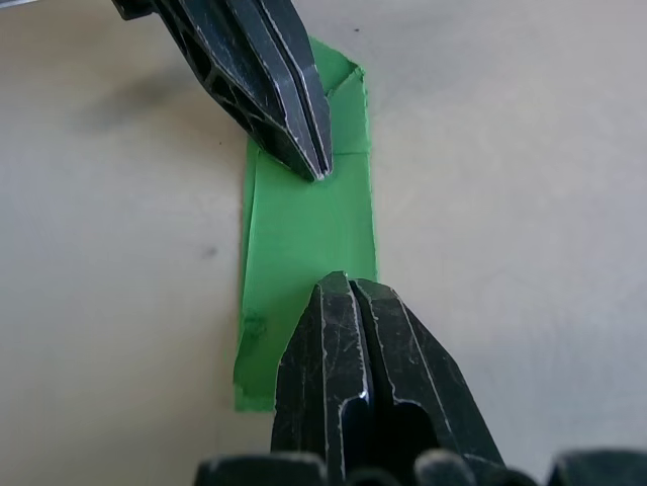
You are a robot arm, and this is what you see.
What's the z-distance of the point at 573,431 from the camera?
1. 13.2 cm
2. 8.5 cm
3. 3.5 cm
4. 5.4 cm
2
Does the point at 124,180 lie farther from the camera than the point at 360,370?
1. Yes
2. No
1
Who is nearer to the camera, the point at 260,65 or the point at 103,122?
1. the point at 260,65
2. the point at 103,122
1
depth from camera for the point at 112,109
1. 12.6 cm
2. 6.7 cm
1
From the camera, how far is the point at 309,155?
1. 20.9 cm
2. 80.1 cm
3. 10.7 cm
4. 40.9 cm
3
